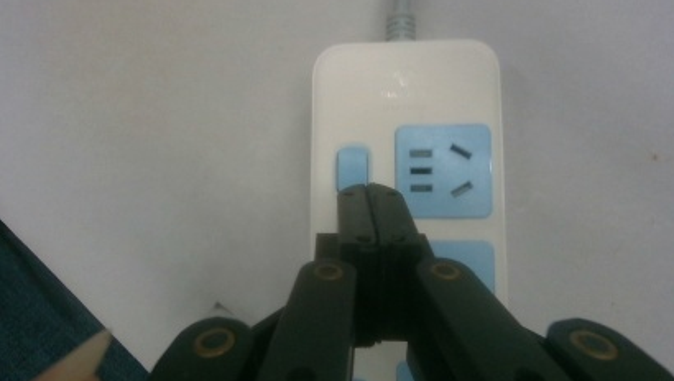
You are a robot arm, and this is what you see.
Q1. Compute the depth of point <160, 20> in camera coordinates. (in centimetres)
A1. around 17.6 cm

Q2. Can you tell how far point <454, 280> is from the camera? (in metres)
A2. around 0.068 m

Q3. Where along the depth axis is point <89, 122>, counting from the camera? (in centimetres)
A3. around 17.5 cm

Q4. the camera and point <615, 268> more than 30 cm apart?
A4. no

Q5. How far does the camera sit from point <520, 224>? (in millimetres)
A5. around 154 mm

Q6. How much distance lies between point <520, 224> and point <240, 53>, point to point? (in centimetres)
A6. around 15.0 cm

